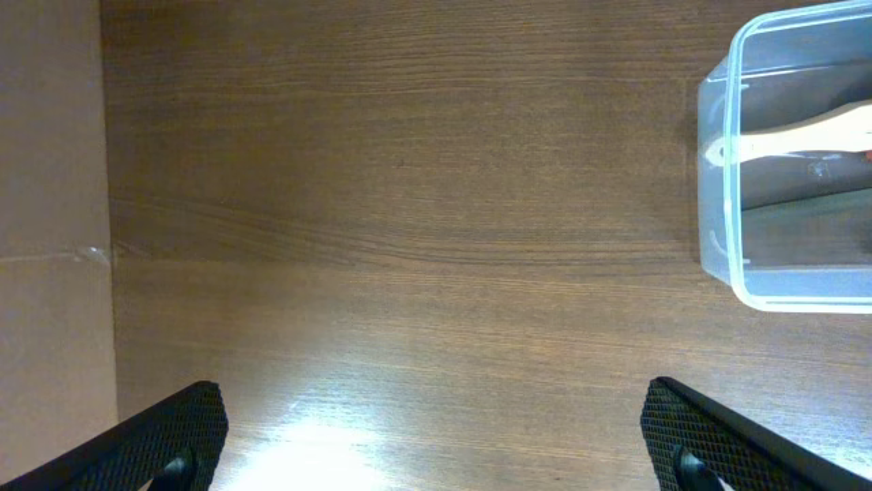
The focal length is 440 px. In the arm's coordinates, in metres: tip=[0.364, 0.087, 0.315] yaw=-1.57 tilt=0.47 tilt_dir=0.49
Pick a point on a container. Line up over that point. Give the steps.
Container: pixel (785, 203)
Spot straight below the gripper: (518, 268)
Offset right in the image ≈ 0.214 m
Offset up in the image ≈ 0.060 m
Image right, in the arm's axes = (cos(yaw), sin(yaw)) = (cos(-1.57), sin(-1.57)) = (0.001, -1.000)
Image up, in the arm's axes = (-sin(yaw), cos(yaw)) = (1.000, 0.001)
Move = offset right × image right + offset up × image up = 0.214 × (0.001, -1.000) + 0.060 × (1.000, 0.001) = (0.060, -0.214) m
New position = tip + move = (0.364, 0.087) + (0.060, -0.214) = (0.424, -0.127) m
Length of the move = √(0.060² + (-0.214)²) = 0.222 m
Lined up already (within 0.02 m)? 0.222 ≥ 0.02, so no
